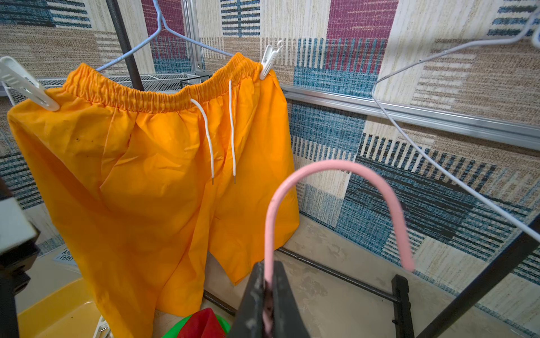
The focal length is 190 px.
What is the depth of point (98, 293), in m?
0.291
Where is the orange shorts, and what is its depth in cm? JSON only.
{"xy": [117, 154], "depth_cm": 28.2}
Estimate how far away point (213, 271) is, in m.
0.495
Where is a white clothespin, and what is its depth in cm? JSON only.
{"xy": [270, 53], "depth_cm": 37.6}
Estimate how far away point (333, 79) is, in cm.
48.1
